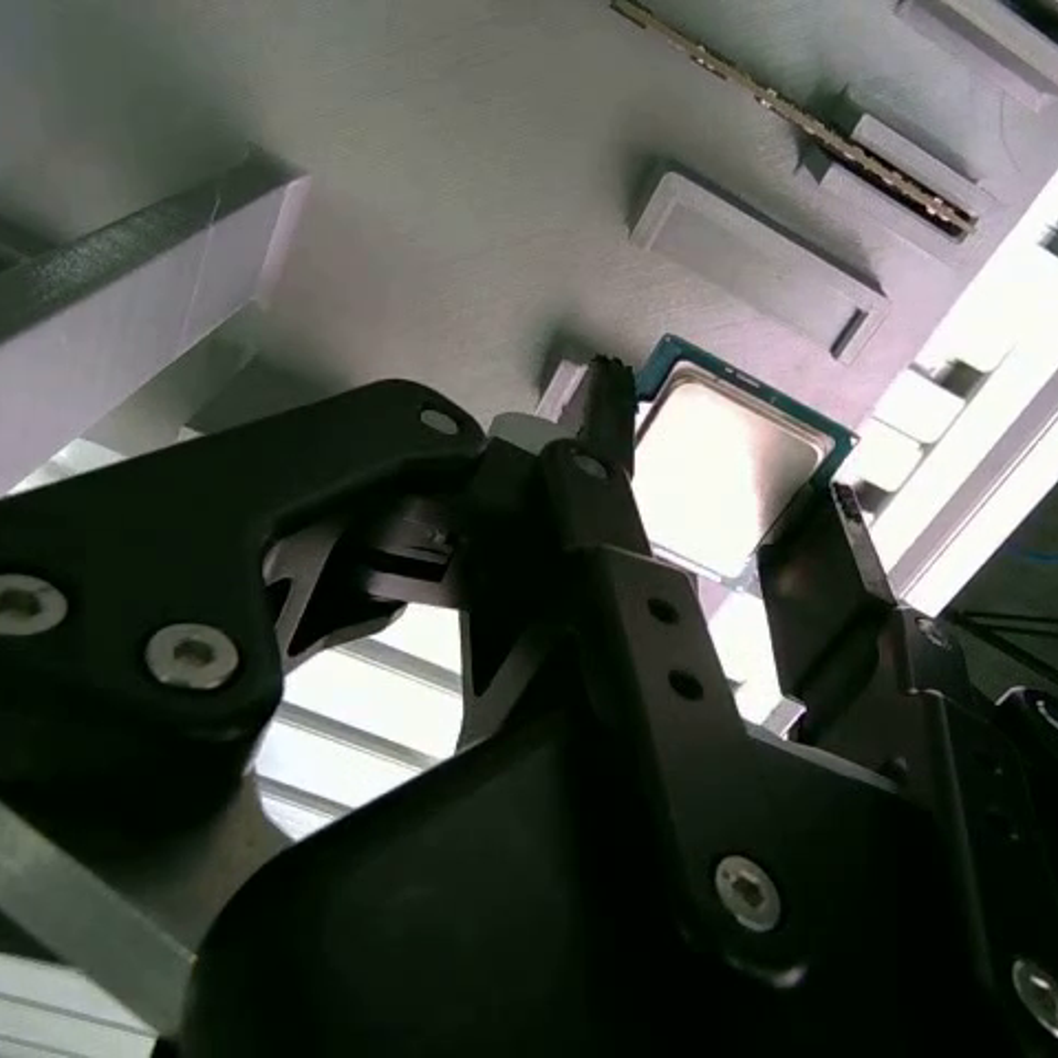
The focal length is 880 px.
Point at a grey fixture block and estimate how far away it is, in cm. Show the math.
Pixel: (691, 221)
Edges: (649, 201), (875, 329)
Size in pixels = √((875 - 649)² + (329 - 201)²) = 260 px
Physical size ≈ 5.7 cm
Distance = focal length × physical size / size in pixels = 880 × 5.7 / 260 = 19.3 cm
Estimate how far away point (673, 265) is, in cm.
19.9
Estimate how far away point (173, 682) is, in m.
0.063
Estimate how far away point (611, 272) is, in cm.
20.0
